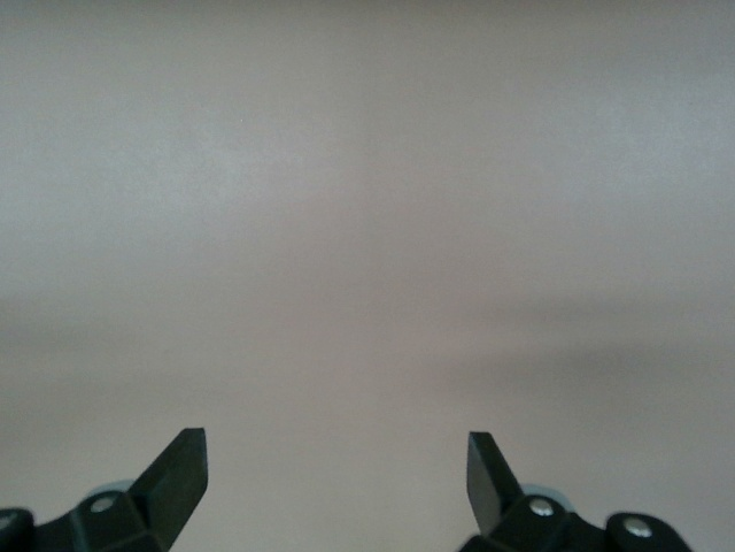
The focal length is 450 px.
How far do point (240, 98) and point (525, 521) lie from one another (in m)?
0.545

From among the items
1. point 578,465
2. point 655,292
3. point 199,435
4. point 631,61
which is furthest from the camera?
point 578,465

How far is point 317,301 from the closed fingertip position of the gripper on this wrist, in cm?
40.8

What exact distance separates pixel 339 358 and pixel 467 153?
302mm

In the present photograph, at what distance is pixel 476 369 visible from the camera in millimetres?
573

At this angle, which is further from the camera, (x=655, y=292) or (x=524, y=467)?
(x=524, y=467)

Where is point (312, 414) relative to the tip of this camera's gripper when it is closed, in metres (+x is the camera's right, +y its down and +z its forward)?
(-0.065, 0.122, 0.426)

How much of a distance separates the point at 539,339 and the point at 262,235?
374 mm

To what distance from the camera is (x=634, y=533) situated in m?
0.093

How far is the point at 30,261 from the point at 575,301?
2.301ft

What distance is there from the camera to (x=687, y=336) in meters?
0.558

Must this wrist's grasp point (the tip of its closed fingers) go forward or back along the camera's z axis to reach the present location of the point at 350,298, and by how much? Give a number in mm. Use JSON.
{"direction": "forward", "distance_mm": 401}

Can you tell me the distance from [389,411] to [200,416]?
25.5cm

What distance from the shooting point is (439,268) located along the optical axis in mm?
556

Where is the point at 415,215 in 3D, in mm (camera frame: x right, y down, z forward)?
(55, -76, 547)

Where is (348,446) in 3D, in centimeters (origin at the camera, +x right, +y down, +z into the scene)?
(-2.9, 22.6, 59.4)

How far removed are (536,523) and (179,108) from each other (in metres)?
0.576

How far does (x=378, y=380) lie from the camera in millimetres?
579

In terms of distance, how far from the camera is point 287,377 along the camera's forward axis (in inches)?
22.95

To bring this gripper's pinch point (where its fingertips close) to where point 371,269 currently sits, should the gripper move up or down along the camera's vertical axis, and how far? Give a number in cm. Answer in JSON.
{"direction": "up", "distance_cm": 7.0}

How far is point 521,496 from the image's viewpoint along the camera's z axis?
0.113 m

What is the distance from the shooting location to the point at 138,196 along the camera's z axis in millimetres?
554

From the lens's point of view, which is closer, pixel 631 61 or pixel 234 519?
pixel 631 61

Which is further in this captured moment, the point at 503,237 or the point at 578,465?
the point at 578,465

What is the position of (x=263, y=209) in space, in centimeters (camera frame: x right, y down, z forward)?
(-13.3, -8.4, 55.2)

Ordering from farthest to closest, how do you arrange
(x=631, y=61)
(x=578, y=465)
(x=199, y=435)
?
(x=578, y=465), (x=631, y=61), (x=199, y=435)

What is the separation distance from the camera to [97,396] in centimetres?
59.5
